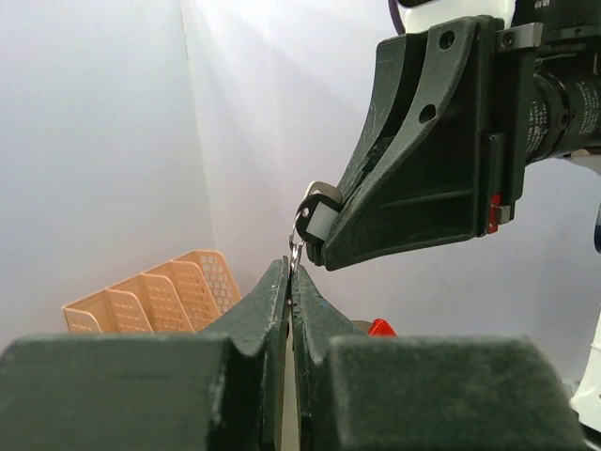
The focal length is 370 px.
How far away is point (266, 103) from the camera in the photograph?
0.819 meters

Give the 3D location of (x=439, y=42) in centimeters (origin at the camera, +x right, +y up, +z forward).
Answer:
(6.6, 8.4, 16.5)

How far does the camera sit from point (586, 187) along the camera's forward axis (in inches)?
23.06

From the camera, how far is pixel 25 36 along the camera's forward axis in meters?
0.604

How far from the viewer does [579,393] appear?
41.3 cm

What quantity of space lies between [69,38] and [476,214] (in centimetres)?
77.2

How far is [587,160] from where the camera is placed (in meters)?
0.298

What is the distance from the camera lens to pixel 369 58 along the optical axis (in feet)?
2.265

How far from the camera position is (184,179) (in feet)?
2.956

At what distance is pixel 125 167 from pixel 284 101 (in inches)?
14.31

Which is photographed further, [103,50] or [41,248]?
[103,50]

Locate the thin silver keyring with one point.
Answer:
(296, 246)

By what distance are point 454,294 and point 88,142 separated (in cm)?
77.0

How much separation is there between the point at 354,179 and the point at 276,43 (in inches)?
27.74

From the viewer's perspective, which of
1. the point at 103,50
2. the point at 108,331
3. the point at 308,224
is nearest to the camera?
the point at 308,224

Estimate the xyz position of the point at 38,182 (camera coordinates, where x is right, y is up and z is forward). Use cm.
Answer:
(-44.0, 7.8, 62.9)

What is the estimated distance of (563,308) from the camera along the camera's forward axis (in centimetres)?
64.6

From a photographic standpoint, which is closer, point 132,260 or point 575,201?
point 575,201
